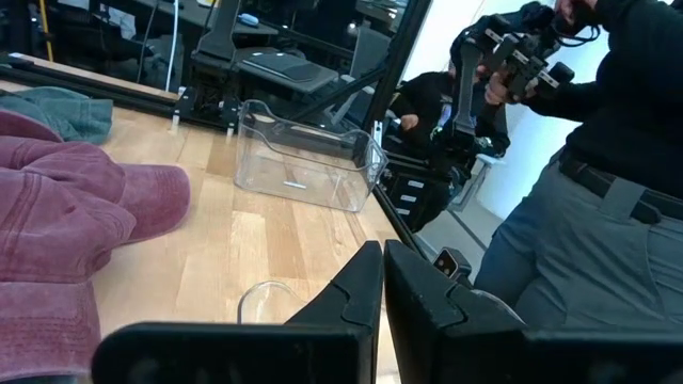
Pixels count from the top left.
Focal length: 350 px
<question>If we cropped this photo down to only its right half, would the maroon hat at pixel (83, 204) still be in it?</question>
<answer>no</answer>
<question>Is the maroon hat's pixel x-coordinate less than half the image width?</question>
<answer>yes</answer>
